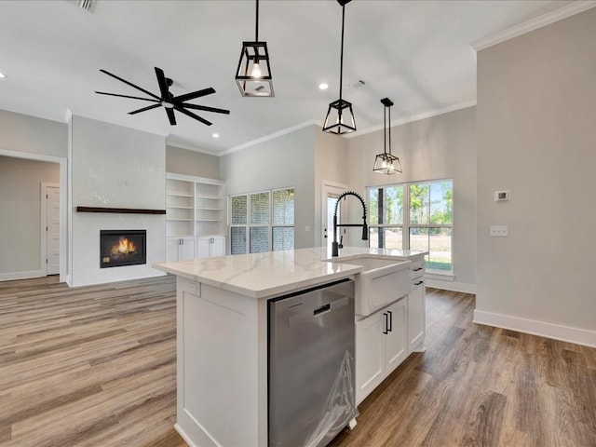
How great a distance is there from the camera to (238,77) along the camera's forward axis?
6.14 feet

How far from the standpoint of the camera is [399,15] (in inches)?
103

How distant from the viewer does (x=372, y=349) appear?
1.76 metres

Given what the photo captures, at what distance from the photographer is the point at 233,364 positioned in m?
1.17

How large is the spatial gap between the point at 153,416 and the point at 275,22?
11.2 ft

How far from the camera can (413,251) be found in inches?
101

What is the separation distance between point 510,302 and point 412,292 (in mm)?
1569

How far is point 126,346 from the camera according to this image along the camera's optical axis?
254 cm

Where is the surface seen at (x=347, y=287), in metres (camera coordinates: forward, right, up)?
(1.47, 0.27, -0.35)

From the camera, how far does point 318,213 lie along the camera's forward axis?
5.31 meters

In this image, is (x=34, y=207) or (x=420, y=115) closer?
(x=420, y=115)

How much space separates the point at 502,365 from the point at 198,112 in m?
5.50

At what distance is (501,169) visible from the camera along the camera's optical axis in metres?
3.04

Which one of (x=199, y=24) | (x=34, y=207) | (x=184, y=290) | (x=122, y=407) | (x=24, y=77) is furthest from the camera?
(x=34, y=207)

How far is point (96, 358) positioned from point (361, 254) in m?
2.44

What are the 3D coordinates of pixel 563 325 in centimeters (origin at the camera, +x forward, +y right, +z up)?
(266, 261, -100)

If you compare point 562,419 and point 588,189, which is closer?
point 562,419

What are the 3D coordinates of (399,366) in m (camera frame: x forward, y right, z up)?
(2.20, 0.82, -1.16)

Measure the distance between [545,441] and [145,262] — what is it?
20.8ft

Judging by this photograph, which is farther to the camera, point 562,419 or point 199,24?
point 199,24

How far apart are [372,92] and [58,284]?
21.7 feet

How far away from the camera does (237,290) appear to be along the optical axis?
1.06 metres

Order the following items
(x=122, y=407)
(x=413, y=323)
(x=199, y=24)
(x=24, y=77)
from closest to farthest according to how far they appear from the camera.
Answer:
(x=122, y=407), (x=413, y=323), (x=199, y=24), (x=24, y=77)
